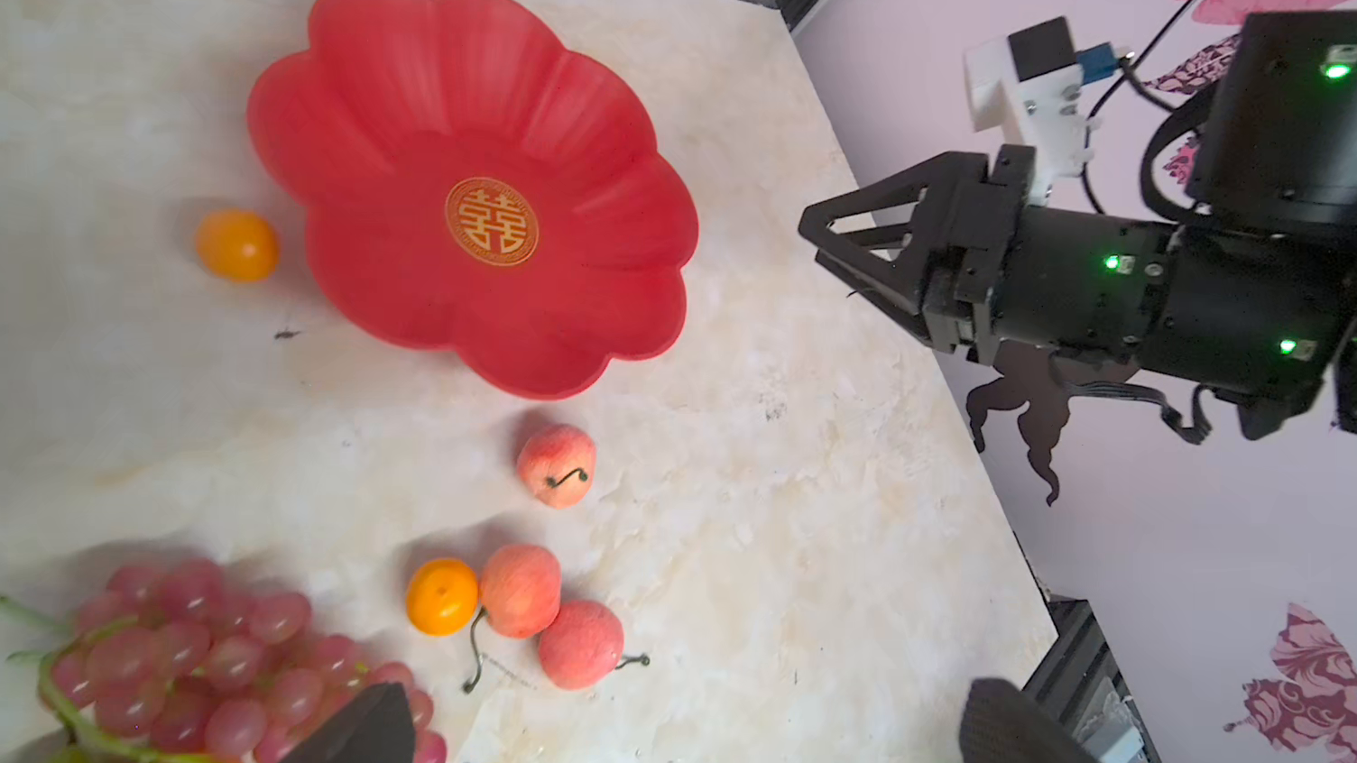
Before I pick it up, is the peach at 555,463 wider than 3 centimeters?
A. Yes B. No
A.
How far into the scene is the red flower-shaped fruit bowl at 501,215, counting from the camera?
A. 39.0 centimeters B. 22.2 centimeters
A.
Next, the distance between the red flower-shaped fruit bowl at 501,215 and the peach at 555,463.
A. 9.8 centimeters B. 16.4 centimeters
B.
